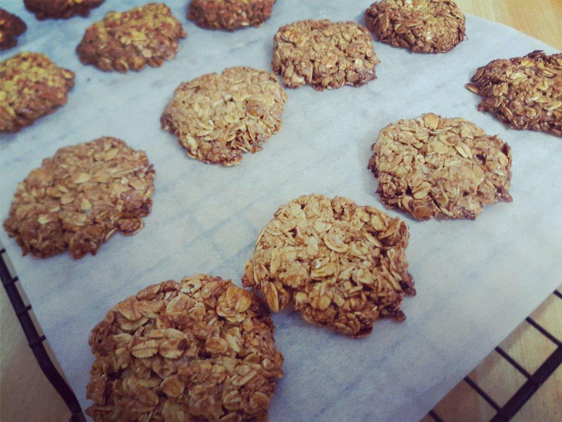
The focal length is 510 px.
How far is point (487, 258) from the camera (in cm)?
22.5
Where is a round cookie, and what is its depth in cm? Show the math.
Pixel: (333, 262)
Opposite edges: (255, 246), (412, 281)
Apparent span = √((412 - 255)² + (281 - 246)²) = 161 px
Real span ≈ 6.7 cm
Distance from the camera = focal length × real span / apparent span = 510 × 6.7 / 161 = 21.2 cm
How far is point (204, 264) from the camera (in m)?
0.231
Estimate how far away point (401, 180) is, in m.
0.236
